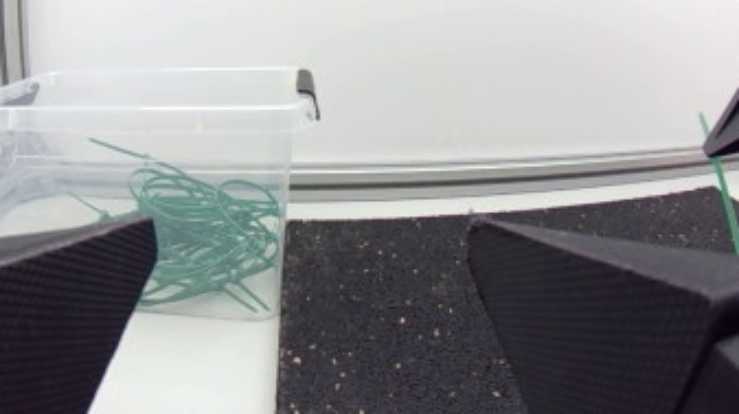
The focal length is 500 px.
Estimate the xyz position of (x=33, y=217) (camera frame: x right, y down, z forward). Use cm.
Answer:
(-25.9, 2.1, 32.8)

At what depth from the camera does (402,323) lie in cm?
37.2

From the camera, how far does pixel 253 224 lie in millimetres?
345

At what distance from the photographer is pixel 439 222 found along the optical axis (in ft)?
1.768

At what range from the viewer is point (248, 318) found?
1.260 ft

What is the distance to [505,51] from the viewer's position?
62.0 cm

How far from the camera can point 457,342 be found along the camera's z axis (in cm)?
35.0

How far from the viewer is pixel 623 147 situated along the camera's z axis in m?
0.709

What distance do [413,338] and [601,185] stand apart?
1.489ft

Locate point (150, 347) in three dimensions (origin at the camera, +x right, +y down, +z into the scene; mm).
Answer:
(-158, 112, 338)

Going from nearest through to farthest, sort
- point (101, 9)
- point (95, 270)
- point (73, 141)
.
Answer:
1. point (95, 270)
2. point (73, 141)
3. point (101, 9)

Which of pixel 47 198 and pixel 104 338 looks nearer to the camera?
pixel 104 338

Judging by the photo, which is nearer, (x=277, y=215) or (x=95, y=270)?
(x=95, y=270)

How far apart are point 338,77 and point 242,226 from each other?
316 millimetres

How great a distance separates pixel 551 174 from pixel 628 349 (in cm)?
64.1

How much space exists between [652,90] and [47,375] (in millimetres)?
816

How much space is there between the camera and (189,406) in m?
0.289

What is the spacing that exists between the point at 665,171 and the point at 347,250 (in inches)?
21.23

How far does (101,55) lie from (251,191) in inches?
14.97

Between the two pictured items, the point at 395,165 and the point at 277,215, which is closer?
the point at 277,215

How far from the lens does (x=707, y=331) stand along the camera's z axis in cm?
4.0

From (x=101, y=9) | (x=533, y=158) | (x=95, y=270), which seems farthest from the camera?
(x=533, y=158)

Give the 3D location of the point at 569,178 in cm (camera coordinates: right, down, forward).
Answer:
(28.0, -2.9, 66.0)
